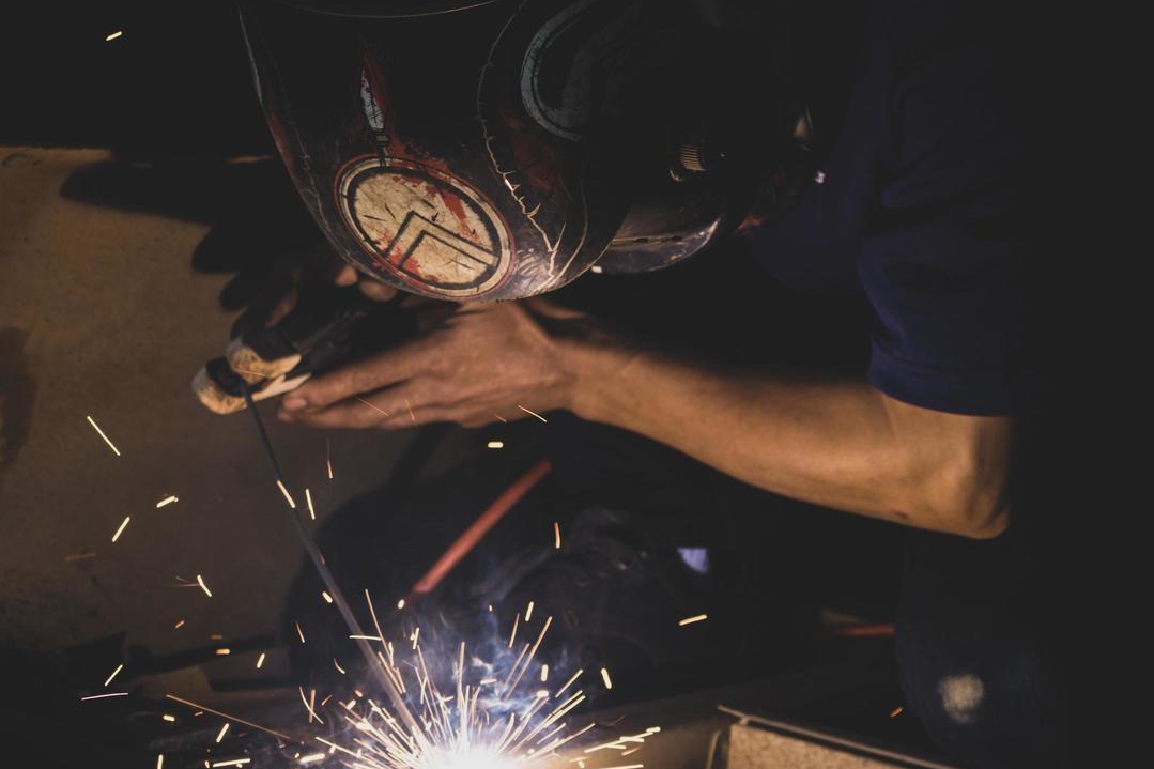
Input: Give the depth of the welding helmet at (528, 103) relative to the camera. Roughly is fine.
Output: 100 centimeters
